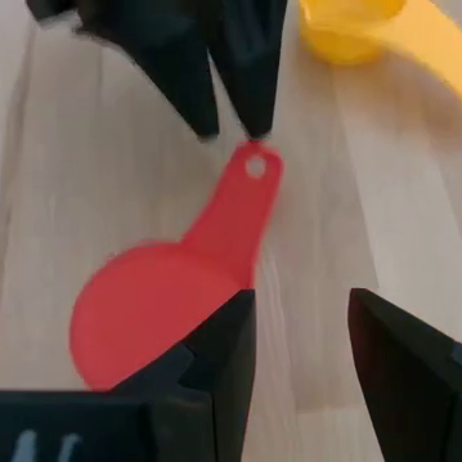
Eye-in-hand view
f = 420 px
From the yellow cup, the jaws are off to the left as seen in the photo.
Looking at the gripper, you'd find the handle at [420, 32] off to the right in this shot.
